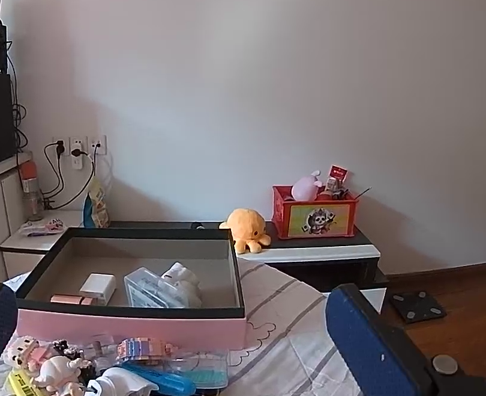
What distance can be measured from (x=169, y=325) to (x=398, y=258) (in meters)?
1.714

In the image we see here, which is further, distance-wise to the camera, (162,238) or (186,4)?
(186,4)

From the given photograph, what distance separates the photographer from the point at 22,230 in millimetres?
1258

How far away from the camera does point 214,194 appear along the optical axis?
1.622 meters

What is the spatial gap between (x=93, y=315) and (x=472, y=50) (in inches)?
80.78

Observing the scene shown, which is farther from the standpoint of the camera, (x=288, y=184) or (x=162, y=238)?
(x=288, y=184)

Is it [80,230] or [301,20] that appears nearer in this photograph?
[80,230]

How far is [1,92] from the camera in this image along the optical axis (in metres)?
1.233

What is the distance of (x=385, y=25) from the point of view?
1.501m

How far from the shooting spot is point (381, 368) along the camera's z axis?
0.267 feet

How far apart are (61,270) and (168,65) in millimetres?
1143

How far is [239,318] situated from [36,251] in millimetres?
1109

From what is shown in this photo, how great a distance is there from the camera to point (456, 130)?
167.3 cm

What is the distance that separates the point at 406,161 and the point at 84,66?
1546 mm

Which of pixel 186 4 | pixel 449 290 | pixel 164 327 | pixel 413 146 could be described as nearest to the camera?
pixel 164 327

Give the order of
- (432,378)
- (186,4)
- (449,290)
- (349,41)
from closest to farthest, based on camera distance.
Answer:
(432,378), (186,4), (349,41), (449,290)

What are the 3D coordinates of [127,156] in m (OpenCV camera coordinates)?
(-0.495, -0.180, 1.533)

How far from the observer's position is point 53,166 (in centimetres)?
148.7

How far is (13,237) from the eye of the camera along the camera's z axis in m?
1.255

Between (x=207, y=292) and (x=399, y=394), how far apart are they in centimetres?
46.9

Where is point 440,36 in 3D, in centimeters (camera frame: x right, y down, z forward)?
(103.2, -76.7, 153.9)

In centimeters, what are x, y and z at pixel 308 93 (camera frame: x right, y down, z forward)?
(29.3, -44.2, 154.8)

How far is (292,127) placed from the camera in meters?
1.580
